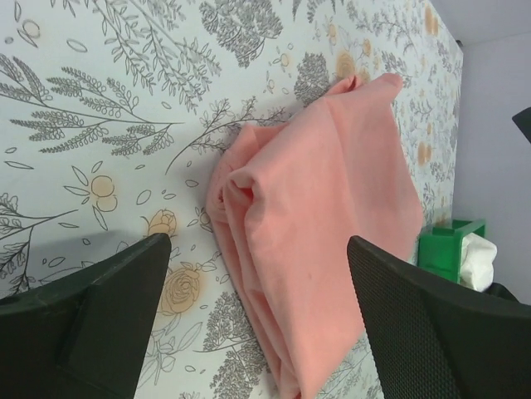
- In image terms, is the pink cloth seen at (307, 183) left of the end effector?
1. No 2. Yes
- 1
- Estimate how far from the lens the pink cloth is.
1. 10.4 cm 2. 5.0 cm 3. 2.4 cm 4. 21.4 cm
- 4
